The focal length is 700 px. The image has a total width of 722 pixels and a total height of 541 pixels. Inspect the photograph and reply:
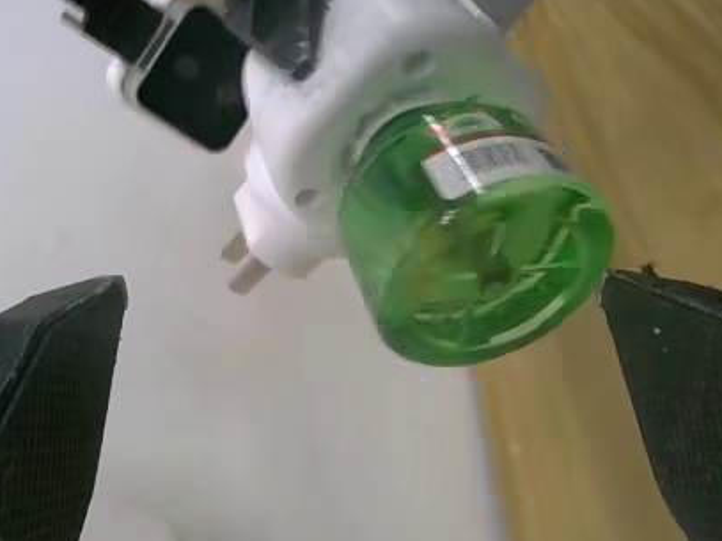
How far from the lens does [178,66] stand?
0.688 feet

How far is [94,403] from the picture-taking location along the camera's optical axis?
8.3 cm

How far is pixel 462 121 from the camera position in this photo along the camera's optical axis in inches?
4.49

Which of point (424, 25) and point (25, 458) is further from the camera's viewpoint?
point (424, 25)

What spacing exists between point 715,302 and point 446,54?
2.38 inches

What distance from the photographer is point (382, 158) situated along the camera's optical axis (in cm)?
11.5

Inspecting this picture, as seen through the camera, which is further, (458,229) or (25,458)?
(458,229)

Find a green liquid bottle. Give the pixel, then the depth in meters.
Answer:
[476,231], 0.108 meters

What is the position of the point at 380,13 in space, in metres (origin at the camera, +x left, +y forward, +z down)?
(-0.003, 0.116, -0.043)

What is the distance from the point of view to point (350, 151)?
4.92 inches

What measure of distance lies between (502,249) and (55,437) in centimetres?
7.2

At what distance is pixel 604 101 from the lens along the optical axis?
49.4 cm

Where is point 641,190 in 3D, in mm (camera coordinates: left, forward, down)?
(-166, 427, -48)

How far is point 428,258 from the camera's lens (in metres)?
0.108

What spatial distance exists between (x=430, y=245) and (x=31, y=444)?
0.203 ft

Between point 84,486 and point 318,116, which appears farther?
point 318,116

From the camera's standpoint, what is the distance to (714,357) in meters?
0.079
